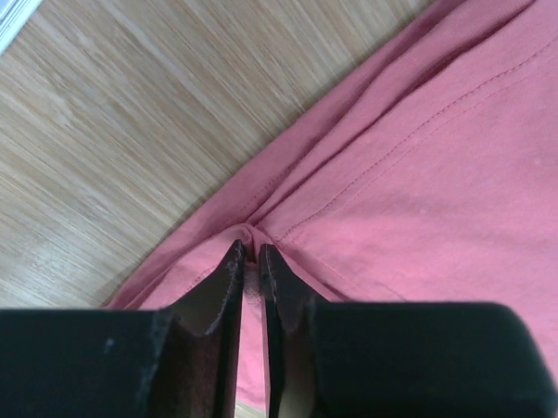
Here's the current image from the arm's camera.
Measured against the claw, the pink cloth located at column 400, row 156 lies right.
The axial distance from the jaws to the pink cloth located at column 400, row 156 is 2.9cm.
